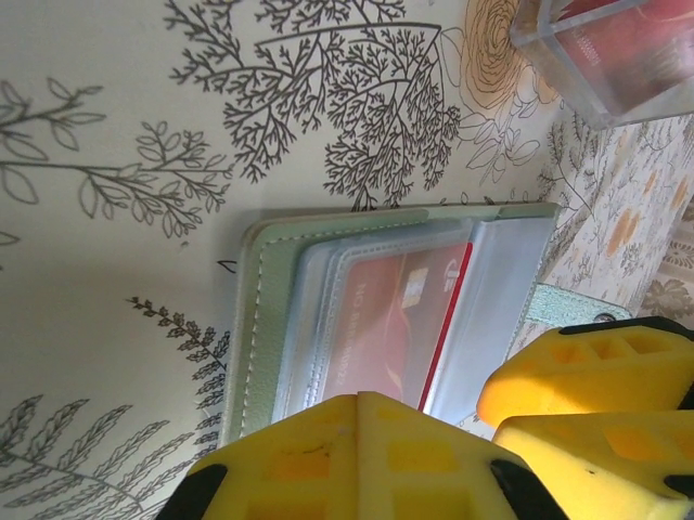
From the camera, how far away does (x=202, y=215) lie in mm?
73

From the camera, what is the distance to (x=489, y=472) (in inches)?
2.37

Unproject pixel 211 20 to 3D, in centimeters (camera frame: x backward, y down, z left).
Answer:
(-6.2, -3.6, 2.1)

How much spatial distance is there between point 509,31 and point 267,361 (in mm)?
110

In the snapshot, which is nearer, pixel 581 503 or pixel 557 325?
pixel 581 503

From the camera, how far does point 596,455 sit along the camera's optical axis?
9.4 cm

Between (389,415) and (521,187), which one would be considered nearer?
(389,415)

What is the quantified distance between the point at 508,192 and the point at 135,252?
0.129 meters

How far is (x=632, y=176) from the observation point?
28.3 centimetres

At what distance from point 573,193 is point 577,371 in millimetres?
117

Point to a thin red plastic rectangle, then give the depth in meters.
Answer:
(389, 324), 0.112 meters

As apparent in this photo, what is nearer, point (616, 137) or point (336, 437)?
point (336, 437)

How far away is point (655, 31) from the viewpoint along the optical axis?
0.413ft

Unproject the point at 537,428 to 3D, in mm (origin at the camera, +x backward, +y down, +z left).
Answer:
(-104, 42, -46)

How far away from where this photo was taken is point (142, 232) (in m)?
0.067

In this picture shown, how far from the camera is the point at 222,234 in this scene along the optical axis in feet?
0.253

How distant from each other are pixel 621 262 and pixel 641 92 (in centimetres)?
25.4

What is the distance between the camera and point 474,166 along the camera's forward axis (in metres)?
0.131
